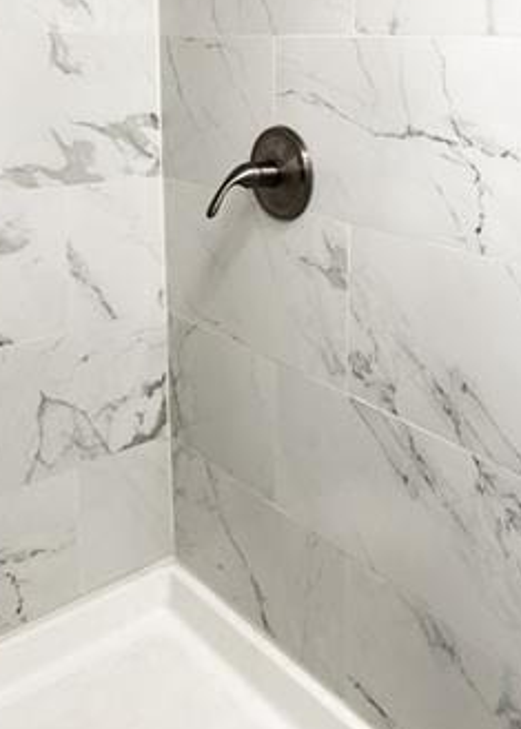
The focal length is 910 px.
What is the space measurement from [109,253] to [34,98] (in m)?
0.32

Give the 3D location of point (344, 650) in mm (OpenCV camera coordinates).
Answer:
(158, 522, 1656)

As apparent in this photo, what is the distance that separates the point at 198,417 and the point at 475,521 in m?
0.78

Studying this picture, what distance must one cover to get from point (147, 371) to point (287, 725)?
775 millimetres

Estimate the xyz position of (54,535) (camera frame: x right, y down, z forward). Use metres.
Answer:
(-0.41, 0.35, 1.96)

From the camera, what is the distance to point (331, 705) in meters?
1.70

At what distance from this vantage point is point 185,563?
2.12 metres

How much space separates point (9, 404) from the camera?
1825mm

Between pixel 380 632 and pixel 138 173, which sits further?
pixel 138 173

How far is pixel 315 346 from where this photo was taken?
1565 millimetres

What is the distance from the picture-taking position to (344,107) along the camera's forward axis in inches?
54.7

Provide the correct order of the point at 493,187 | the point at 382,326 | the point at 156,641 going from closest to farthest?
the point at 493,187, the point at 382,326, the point at 156,641

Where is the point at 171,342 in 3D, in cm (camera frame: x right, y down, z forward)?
(-18, -5, 198)

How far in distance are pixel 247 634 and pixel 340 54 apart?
117 cm

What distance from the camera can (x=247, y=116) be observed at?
1614 millimetres

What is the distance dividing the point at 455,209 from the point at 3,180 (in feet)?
2.88

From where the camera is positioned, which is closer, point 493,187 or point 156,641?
point 493,187

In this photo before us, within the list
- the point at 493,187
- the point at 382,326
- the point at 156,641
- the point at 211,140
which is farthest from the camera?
the point at 156,641

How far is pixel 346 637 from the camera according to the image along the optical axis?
5.39 feet

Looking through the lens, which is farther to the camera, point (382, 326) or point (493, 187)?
point (382, 326)

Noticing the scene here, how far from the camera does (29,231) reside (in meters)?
1.77

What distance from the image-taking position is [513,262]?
1.17m

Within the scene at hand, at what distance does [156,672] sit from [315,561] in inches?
20.2
